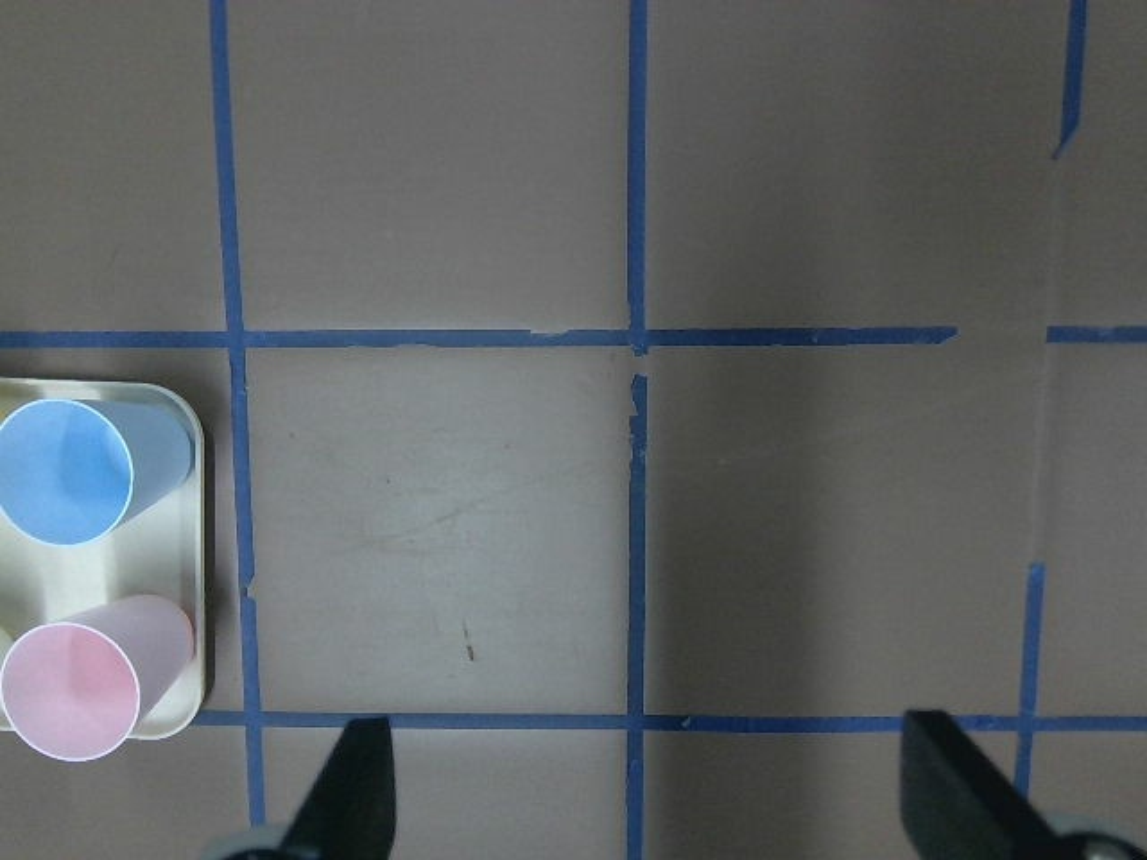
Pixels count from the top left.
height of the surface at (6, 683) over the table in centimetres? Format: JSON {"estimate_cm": 8.4}
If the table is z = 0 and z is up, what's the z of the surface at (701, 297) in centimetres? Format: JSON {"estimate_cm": 0.0}
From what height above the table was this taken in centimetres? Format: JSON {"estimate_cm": 49.5}
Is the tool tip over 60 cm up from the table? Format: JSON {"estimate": false}
